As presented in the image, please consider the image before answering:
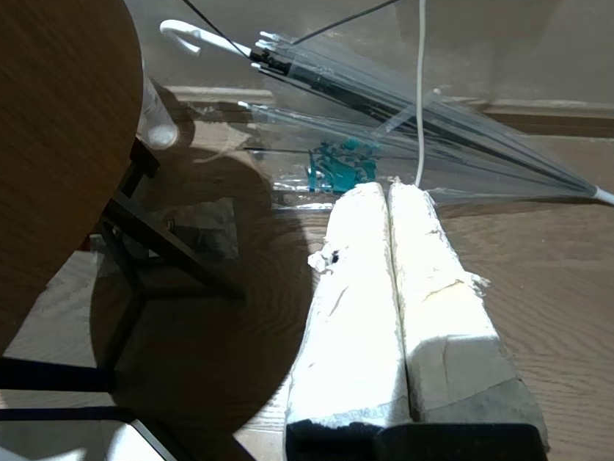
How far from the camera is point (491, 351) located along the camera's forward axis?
76 millimetres

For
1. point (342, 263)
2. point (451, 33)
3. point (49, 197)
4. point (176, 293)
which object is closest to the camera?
point (342, 263)

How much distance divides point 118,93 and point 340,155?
0.388 meters

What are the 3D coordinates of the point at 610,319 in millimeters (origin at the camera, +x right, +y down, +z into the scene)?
(456, 134, 670)

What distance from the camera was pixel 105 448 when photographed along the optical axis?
0.438 meters

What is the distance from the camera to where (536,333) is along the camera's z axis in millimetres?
679

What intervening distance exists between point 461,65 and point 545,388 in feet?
1.589

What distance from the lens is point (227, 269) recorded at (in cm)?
75.1

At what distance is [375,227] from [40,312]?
0.805m

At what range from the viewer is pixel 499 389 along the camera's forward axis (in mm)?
72

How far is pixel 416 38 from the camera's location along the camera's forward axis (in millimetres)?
610

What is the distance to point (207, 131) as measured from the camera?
84.4 cm

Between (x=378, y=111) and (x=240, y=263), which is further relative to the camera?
(x=240, y=263)

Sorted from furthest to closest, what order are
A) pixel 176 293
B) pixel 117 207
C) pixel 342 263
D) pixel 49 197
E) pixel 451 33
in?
pixel 176 293
pixel 451 33
pixel 117 207
pixel 49 197
pixel 342 263

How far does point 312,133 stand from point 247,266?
0.770 ft

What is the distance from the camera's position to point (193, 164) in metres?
0.824

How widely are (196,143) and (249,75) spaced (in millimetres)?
169

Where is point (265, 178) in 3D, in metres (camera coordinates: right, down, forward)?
(-0.068, -0.087, 0.796)

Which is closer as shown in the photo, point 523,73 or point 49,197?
point 49,197

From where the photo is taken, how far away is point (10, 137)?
0.238 metres

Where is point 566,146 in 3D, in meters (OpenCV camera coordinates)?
(0.435, -0.141, 0.755)

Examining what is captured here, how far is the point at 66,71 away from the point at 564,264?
0.697 m
